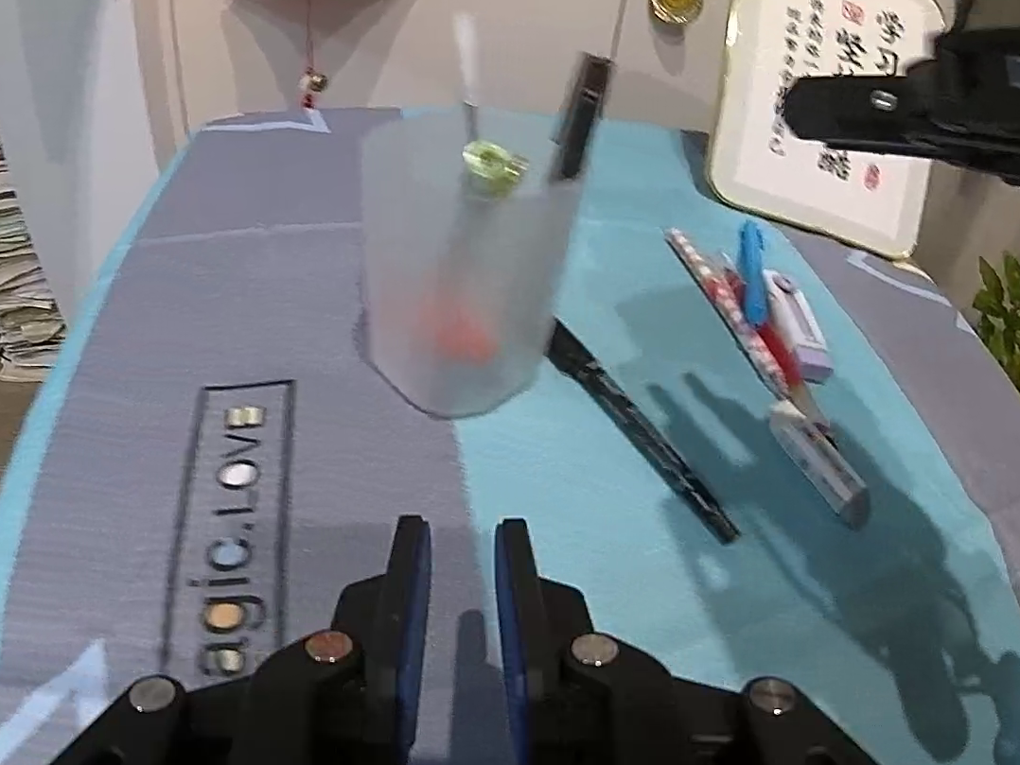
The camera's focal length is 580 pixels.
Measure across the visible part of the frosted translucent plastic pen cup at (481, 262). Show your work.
Real size: about 6.8 cm
Edge pixels: (364, 264), (563, 261)
Size in the image = sqrt((563 - 364)^2 + (264 - 261)^2) = 199 px
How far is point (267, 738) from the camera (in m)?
0.058
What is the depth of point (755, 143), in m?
0.352
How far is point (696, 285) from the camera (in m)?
0.300
